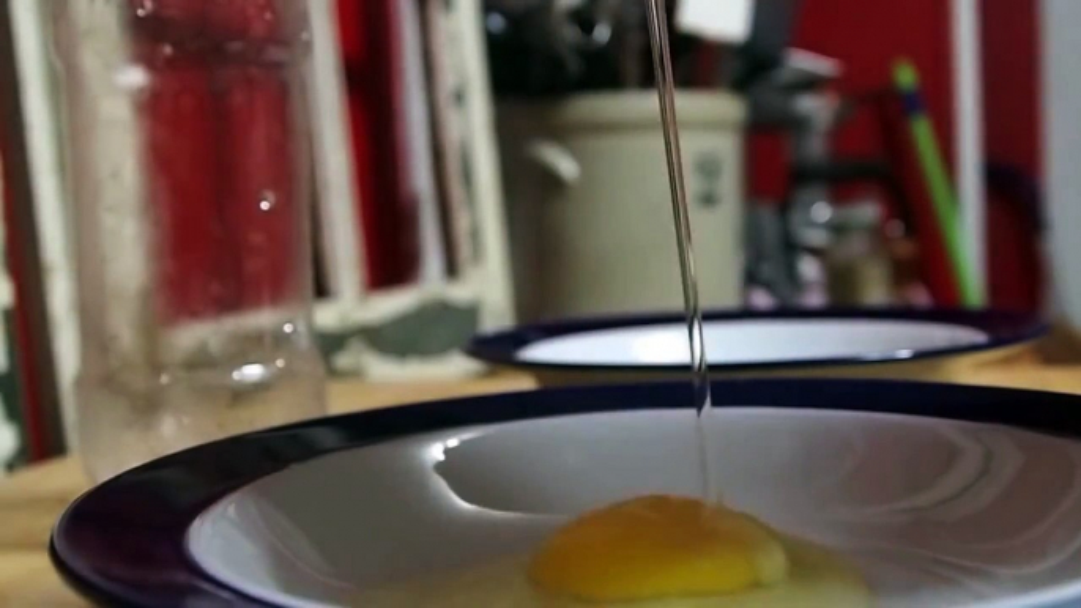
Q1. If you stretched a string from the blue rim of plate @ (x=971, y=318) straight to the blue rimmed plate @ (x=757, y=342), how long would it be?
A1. 9 cm

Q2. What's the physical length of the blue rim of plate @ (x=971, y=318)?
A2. 24 cm

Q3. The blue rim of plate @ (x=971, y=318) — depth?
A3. 89 cm

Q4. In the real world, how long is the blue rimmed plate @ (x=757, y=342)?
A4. 24 cm

